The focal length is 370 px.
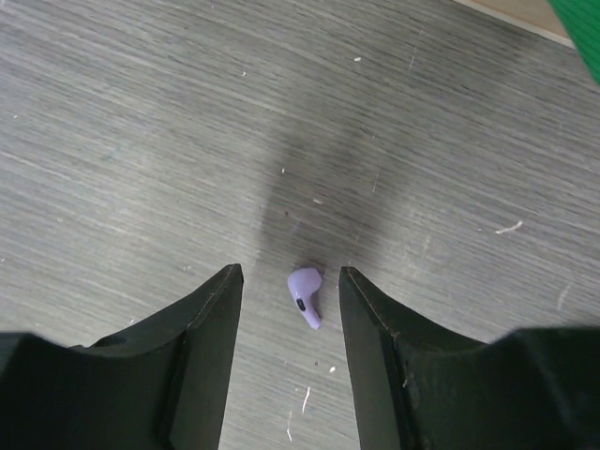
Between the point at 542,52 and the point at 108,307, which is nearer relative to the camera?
the point at 542,52

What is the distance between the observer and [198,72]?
0.164 m

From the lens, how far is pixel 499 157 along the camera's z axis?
0.159 m

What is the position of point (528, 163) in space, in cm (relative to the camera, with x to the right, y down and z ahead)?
(10.1, -2.8, 15.8)

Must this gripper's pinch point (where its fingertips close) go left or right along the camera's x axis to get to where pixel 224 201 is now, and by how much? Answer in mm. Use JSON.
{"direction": "left", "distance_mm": 32}

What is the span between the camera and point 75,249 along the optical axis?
0.195 metres

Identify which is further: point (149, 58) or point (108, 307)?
point (108, 307)

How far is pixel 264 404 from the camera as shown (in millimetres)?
206

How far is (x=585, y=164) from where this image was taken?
0.509 ft

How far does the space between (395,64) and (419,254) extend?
0.085m

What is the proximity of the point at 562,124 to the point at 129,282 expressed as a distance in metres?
0.218

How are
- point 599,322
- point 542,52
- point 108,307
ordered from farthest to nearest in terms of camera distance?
point 108,307 > point 599,322 > point 542,52

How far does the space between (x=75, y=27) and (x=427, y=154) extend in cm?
16.9

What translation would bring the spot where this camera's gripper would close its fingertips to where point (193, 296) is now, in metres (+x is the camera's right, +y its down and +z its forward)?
(-0.027, 0.002, -0.042)

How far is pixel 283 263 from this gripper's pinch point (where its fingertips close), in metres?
0.034

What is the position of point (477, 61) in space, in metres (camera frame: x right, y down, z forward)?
(0.075, -0.069, 0.150)

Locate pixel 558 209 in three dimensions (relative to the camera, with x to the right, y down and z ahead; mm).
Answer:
(116, -9, 161)

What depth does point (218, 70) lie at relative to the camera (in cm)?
16.3

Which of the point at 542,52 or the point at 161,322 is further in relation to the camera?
the point at 542,52

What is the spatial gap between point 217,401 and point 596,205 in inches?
6.84

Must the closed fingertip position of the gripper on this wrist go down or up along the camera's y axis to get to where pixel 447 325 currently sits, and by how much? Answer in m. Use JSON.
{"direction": "down", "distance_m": 0.030}

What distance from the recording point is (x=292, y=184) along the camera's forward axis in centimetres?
17.2

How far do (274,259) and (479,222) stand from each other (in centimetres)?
9.7

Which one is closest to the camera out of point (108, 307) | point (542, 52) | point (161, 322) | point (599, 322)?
point (161, 322)

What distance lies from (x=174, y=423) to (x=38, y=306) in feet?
0.606

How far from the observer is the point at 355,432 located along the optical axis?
0.204 meters

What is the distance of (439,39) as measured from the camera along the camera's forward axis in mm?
149
